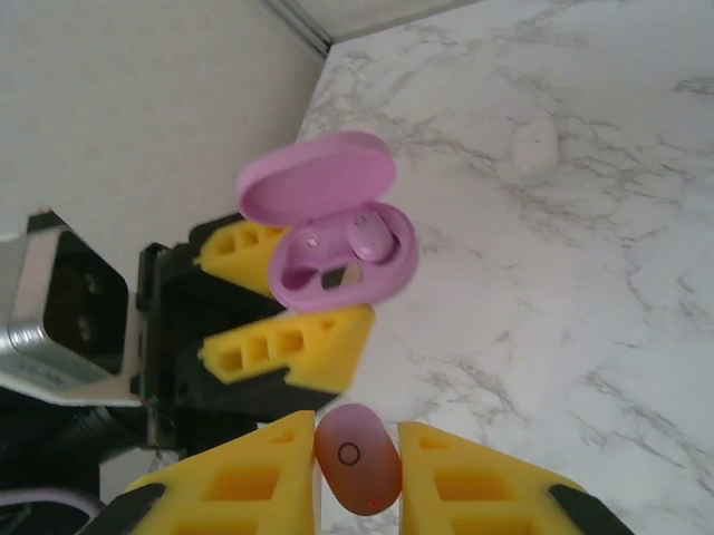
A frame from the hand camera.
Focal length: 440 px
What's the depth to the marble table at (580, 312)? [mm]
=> Its depth is about 385 millimeters.
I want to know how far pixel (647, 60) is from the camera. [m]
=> I'd say 0.42 meters.
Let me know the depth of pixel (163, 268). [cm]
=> The camera is 19 centimeters from pixel (163, 268).
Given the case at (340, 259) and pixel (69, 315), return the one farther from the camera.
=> The case at (340, 259), I'd say.
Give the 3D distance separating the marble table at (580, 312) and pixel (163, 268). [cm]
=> approx 34 centimeters
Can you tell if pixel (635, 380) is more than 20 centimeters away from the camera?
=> Yep
